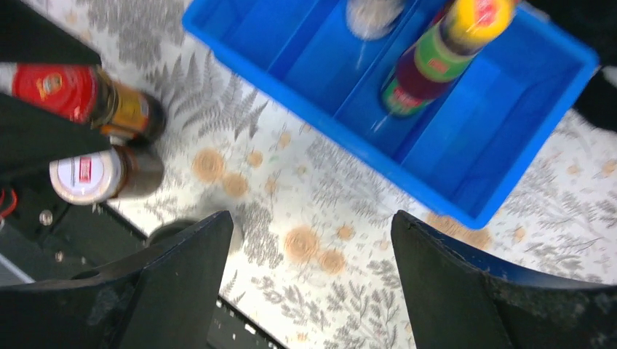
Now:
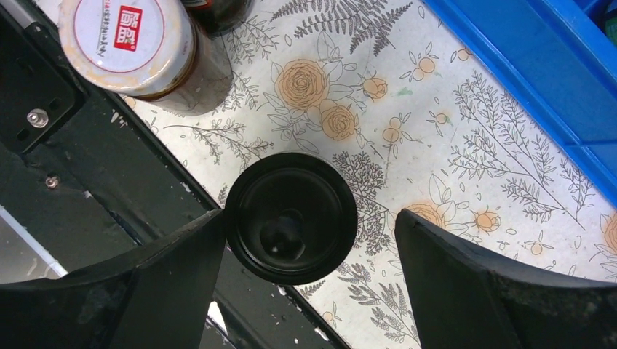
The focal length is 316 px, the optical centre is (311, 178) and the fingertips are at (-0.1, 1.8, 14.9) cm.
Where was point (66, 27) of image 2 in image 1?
[54, 176]
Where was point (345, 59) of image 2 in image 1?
[233, 145]
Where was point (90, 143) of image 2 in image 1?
[81, 227]
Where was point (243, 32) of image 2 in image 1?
[166, 138]
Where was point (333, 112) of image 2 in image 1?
[231, 179]
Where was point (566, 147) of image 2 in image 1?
[384, 175]
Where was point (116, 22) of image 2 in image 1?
[78, 170]
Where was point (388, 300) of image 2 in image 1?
[291, 297]
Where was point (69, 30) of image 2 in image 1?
[56, 178]
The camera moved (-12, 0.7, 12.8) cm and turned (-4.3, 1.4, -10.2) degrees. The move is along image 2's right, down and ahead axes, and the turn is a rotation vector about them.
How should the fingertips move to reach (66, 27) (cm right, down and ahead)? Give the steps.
In image 1: (54, 176)
Lens distortion: small
Without the rotation = (54, 176) rotated by (4.3, -1.4, 10.2) degrees = (45, 104)
Disparity in y = 104 - 27 = 77 px
Pixels from centre = 104 - 178 = -74 px
Depth = (focal length * move down - pixels from centre * move ahead) / disparity = (316 * 0.7 - (-74) * 12.8) / 77 = (221.2 - (-947.2)) / 77 = 1168.4 / 77 = 15.2 cm
Right of the camera ~ -12.0 cm
Down from the camera ~ -7.3 cm
Offset = (right, down, depth) - fingertips = (-12.0, -7.3, 15.2) - (-0.1, 1.8, 14.9) = (-11.9, -9.1, 0.3) cm
Between the fingers? no
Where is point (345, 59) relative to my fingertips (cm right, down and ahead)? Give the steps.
In image 1: (233, 145)
Lens distortion: small
Without the rotation = (233, 145) rotated by (4.3, -1.4, 10.2) degrees = (233, 106)
Disparity in x = 233 - 345 = -112 px
Pixels from centre = 233 - 311 = -78 px
Depth = (focal length * move right - pixels from centre * move ahead) / disparity = (316 * (-12) - (-78) * 12.8) / (-112) = (-3792 - (-998.4)) / (-112) = -2793.6 / (-112) = 24.9 cm
Right of the camera = (x - centre x) * depth / focal length = (345 - 311) * 24.9 / 316 = 2.7 cm
Down from the camera = (y - centre y) * depth / focal length = (59 - 178) * 24.9 / 316 = -9.4 cm
Offset = (right, down, depth) - fingertips = (2.7, -9.4, 24.9) - (-0.1, 1.8, 14.9) = (2.8, -11.2, 10.0) cm
Between the fingers? no
